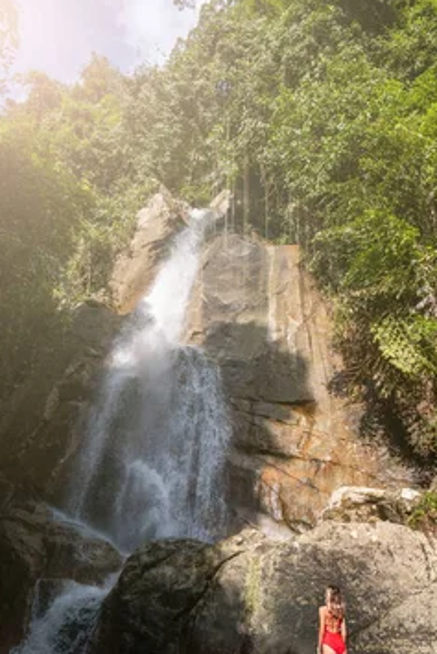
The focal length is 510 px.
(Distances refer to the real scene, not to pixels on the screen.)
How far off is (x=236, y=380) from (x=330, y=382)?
11.8 ft

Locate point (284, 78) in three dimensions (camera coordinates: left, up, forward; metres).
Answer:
(-3.71, 13.37, 29.87)

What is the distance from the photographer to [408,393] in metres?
14.9

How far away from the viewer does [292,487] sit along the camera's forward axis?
15.7m

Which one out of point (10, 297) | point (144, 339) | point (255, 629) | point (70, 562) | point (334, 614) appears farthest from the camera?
point (144, 339)

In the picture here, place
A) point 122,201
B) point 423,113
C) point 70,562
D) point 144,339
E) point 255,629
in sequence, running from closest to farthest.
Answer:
point 255,629
point 70,562
point 423,113
point 144,339
point 122,201

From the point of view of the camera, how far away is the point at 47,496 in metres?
15.6

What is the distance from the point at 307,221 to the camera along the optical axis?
89.2 feet

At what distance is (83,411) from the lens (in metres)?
18.0

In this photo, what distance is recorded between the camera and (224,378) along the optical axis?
64.4 feet

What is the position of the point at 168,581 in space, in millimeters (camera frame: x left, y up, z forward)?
(976, -4990, 9384)

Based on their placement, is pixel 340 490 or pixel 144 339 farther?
pixel 144 339

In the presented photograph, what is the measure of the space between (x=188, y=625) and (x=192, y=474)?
25.0 ft

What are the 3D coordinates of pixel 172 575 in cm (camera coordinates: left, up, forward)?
(91, -492, 948)

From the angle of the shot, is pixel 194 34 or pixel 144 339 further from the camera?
pixel 194 34

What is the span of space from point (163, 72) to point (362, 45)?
52.3 ft

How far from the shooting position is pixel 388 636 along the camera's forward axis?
788cm

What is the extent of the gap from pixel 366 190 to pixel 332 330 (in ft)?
20.9

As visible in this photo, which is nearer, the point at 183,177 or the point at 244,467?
the point at 244,467

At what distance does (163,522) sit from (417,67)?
22502 millimetres

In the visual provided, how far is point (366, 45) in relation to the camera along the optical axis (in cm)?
2711

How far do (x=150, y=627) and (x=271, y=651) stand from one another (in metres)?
2.42

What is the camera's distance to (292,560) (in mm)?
9052
